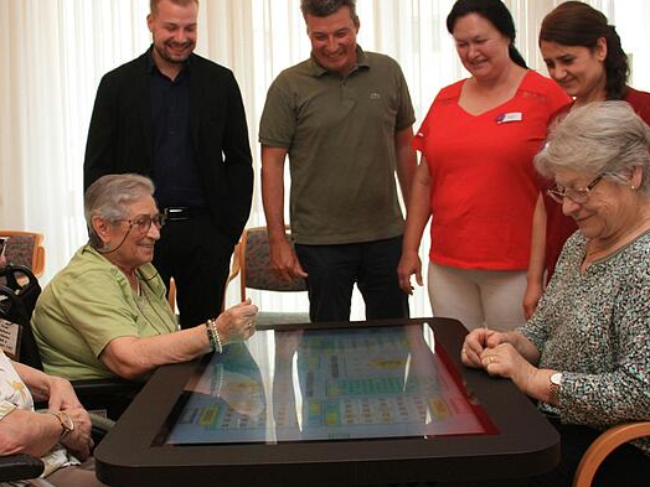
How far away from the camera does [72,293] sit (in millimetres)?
2314

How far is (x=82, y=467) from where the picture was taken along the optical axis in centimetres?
200

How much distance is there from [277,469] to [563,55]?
5.05 feet

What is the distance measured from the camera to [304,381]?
6.28 feet

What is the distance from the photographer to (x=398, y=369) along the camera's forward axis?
1976 millimetres

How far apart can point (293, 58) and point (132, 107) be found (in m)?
1.97

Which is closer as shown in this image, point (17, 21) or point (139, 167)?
point (139, 167)

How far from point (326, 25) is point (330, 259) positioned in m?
0.78

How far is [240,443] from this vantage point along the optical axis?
1.50 meters

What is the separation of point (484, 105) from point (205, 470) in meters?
1.78

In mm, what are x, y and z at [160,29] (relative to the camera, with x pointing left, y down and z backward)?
(555, -725, -3158)

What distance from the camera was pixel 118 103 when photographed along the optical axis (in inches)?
126

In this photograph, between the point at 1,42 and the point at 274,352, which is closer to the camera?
the point at 274,352

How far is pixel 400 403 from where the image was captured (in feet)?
5.62

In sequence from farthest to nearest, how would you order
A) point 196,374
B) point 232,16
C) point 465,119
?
point 232,16, point 465,119, point 196,374

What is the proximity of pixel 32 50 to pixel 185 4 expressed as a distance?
7.98 feet

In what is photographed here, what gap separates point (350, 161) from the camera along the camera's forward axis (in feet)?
10.6

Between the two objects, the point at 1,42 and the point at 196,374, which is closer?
the point at 196,374

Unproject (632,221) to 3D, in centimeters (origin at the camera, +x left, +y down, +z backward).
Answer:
(-61, -4, -193)

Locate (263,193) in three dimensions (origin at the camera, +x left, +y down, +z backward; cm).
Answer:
(22, -18, -335)

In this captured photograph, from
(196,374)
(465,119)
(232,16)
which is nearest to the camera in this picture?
(196,374)

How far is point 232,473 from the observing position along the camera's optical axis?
1.39 m

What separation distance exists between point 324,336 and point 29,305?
0.87 metres
